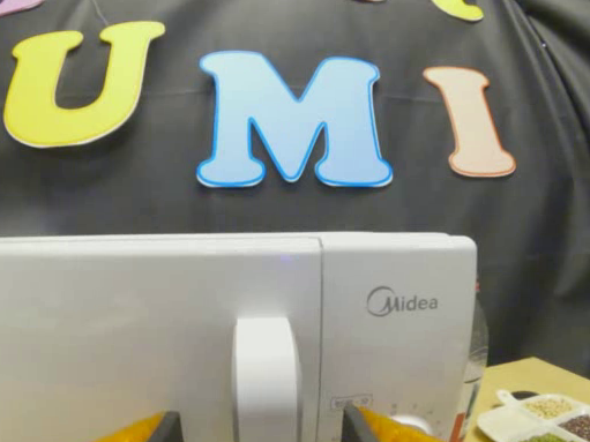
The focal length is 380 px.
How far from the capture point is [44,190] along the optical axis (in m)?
0.532

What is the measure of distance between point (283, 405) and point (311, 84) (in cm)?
67.9

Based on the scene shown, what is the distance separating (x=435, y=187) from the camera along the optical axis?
26.75 inches

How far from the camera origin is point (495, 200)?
69.2cm

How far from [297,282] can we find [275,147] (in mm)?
523

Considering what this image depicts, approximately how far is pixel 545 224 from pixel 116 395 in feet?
2.850

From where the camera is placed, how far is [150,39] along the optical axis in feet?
2.067

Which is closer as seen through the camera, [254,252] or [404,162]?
[254,252]

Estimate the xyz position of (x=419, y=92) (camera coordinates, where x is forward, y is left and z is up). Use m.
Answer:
(0.727, -0.273, 0.317)

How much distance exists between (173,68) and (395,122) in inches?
17.61

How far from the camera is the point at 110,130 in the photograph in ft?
1.907

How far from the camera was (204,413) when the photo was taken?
137 millimetres

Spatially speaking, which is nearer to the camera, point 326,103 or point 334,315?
point 334,315

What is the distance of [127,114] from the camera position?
0.594 metres

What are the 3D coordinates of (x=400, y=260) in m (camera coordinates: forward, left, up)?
(0.154, -0.046, -0.019)

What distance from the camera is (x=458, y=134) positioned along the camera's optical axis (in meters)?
0.714

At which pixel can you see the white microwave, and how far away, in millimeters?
(66, 381), 129 millimeters

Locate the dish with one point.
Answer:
[551,421]
